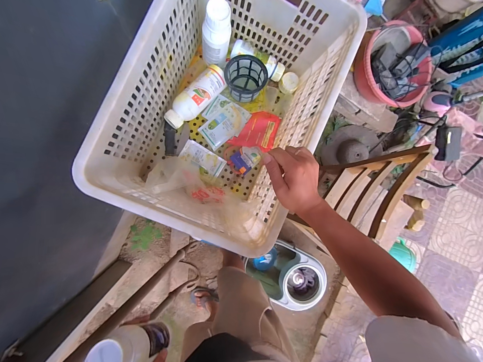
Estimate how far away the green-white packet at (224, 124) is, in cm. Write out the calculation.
Opposite edges: (206, 142), (247, 110)
Real span ≈ 14.9 cm
Apparent span = √((247 - 206)² + (142 - 110)²) = 52 px
Focal length ≈ 220 px
Distance from the camera = focal length × real span / apparent span = 220 × 14.9 / 52 = 63.0 cm
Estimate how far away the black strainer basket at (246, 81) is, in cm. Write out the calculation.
Opposite edges: (246, 54), (246, 102)
Real span ≈ 13.7 cm
Apparent span = 102 - 54 = 48 px
Distance from the camera = focal length × real span / apparent span = 220 × 13.7 / 48 = 62.8 cm
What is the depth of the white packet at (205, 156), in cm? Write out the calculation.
Opposite edges: (183, 147), (221, 171)
Real span ≈ 13.2 cm
Apparent span = √((221 - 183)² + (171 - 147)²) = 45 px
Distance from the camera = focal length × real span / apparent span = 220 × 13.2 / 45 = 64.5 cm
